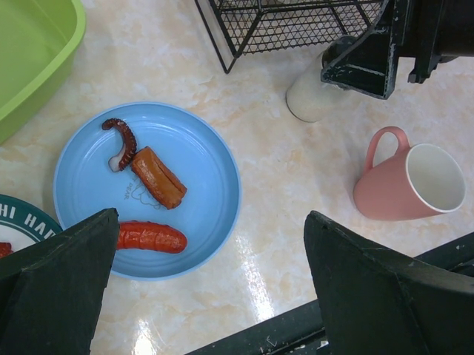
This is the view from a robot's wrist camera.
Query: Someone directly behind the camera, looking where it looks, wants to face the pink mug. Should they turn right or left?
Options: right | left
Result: right
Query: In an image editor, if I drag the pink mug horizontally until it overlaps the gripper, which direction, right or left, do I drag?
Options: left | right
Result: left
